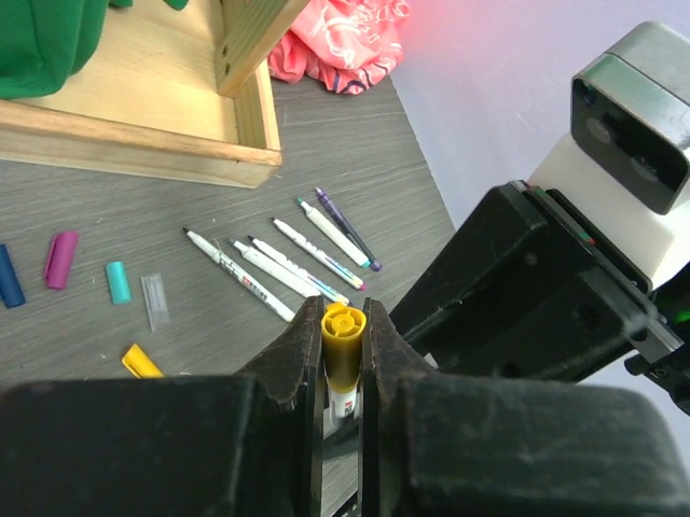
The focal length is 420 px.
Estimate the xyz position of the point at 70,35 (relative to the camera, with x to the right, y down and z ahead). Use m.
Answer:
(-0.150, -0.123, 0.227)

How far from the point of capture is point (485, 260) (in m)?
0.154

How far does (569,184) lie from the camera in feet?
0.513

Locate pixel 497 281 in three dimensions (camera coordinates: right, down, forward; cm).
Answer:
(6.0, 0.8, 16.5)

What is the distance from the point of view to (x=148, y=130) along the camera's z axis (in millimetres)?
310

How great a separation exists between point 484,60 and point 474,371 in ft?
1.858

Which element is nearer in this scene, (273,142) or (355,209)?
(273,142)

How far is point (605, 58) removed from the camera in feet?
0.379

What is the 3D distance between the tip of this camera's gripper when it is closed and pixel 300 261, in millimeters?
291

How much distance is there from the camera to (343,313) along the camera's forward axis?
0.118 m

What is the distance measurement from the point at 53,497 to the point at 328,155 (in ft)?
1.632

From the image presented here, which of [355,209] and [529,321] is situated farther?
[355,209]

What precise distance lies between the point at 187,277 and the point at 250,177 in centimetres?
10.9

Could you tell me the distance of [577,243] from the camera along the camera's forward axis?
142 millimetres

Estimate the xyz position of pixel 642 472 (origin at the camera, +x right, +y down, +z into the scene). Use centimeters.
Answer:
(2.2, 1.5, 3.0)

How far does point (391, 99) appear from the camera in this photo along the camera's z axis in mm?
628

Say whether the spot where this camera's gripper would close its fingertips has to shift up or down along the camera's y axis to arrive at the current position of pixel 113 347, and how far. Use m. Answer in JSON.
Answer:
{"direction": "down", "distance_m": 0.047}

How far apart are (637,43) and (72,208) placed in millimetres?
346

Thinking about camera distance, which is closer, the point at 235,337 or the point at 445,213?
the point at 235,337

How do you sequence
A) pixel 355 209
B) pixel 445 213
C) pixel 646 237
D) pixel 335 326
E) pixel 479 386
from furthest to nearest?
pixel 445 213, pixel 355 209, pixel 646 237, pixel 335 326, pixel 479 386

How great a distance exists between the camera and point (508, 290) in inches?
6.46

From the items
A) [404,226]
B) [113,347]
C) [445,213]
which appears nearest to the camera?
[113,347]

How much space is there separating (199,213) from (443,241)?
0.360m

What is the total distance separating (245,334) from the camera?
1.229ft

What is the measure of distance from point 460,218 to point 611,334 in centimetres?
55.8

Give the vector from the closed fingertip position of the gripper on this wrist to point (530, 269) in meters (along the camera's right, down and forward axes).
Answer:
(0.071, -0.013, 0.006)

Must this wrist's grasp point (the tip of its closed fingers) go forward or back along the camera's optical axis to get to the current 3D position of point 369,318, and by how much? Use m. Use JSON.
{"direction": "back", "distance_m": 0.029}
